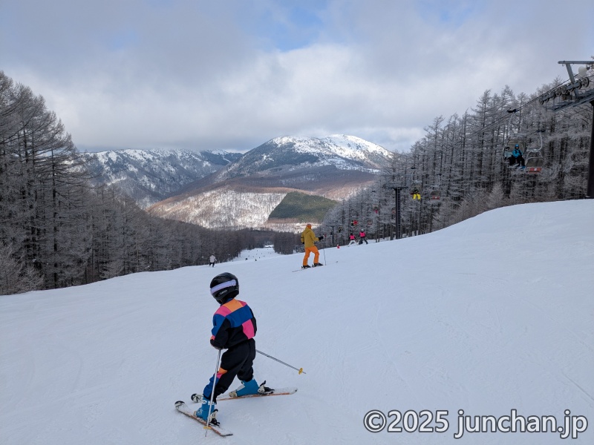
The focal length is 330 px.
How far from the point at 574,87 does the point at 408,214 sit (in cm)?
4068

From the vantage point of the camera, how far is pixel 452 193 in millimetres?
41000

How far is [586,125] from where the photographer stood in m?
27.7

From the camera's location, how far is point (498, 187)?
3416 cm

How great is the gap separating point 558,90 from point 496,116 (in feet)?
94.4

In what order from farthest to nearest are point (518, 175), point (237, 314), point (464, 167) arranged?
point (464, 167), point (518, 175), point (237, 314)

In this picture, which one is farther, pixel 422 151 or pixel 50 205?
pixel 422 151

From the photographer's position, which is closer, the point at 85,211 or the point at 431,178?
the point at 85,211

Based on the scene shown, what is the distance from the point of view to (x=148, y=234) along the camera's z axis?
4712 cm

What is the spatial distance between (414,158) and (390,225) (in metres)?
12.2

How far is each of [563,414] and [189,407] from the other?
4.19m

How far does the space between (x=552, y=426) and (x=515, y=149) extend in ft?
51.0

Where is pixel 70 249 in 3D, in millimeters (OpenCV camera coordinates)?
(-17250, 2061, 24719)

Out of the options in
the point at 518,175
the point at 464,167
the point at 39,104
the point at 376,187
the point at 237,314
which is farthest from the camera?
the point at 376,187

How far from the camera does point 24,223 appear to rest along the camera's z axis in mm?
21172

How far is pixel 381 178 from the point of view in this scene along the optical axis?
5450 cm

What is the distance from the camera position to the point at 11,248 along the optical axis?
17719 millimetres

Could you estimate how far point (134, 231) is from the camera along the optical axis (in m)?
42.3

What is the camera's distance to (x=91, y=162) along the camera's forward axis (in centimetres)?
2761

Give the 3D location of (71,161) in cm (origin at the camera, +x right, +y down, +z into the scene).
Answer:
(-1740, -473, 2509)

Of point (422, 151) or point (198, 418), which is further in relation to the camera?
point (422, 151)

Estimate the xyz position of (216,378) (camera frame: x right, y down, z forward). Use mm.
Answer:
(-901, 1749, 3637)

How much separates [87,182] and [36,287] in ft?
37.0
